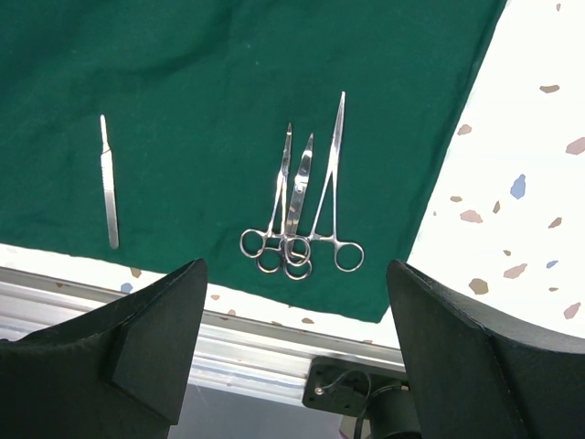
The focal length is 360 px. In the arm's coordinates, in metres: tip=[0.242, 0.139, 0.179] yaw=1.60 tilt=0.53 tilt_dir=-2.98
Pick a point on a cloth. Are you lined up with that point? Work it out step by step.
Cloth: at (199, 82)
Going straight down, the gripper lands at: (314, 177)
Offset right in the picture: about -0.091 m
Offset up in the picture: about 0.077 m
Picture right, in the arm's axes = (cos(yaw), sin(yaw)) = (cos(1.60), sin(1.60)) = (-0.029, 1.000)
Picture up, in the arm's axes = (-sin(yaw), cos(yaw)) = (-1.000, -0.029)
Move = offset right * picture right + offset up * picture up = -0.091 * (-0.029, 1.000) + 0.077 * (-1.000, -0.029) = (-0.074, -0.093) m
Goal = tip + move = (0.242, 0.139) + (-0.074, -0.093) = (0.168, 0.046) m
Length of the move = sqrt((-0.074)^2 + (-0.093)^2) = 0.119 m
Lined up (within 0.02 m)? 0.119 >= 0.02, so no
